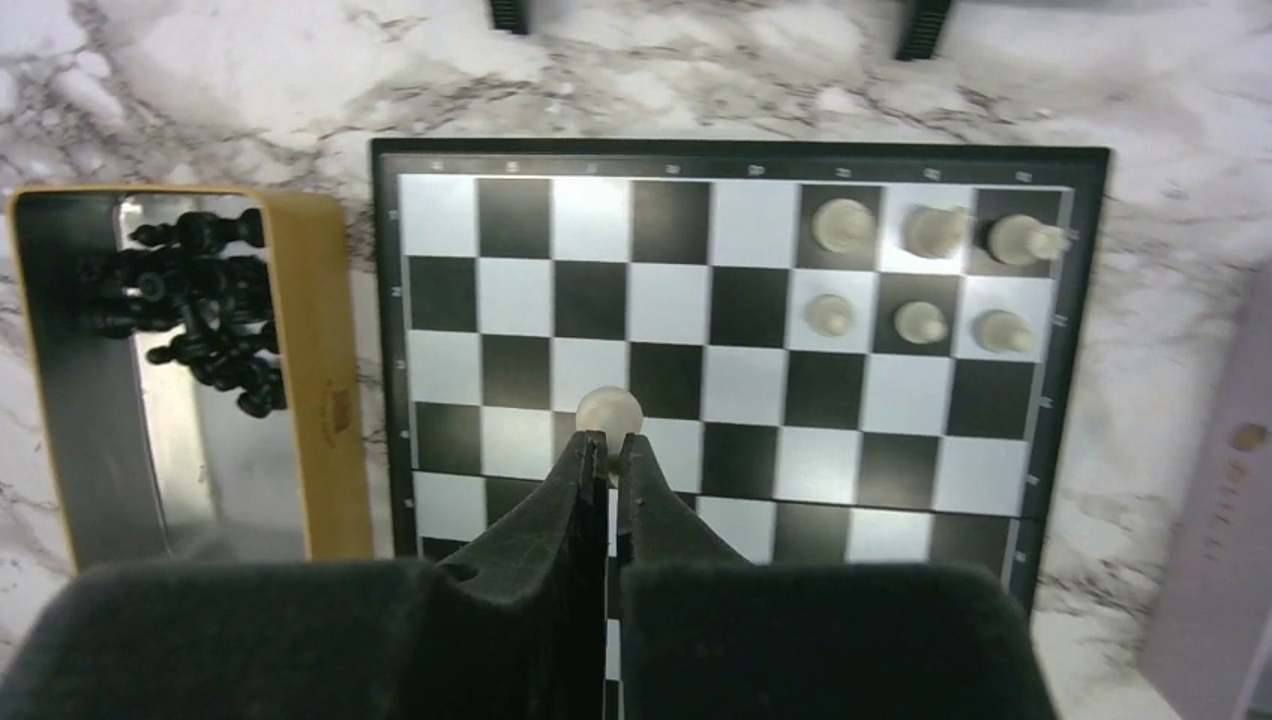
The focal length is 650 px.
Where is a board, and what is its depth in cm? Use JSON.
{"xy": [597, 263], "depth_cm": 26.1}
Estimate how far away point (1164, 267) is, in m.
0.248
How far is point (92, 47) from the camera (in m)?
0.290
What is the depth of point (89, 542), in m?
0.296
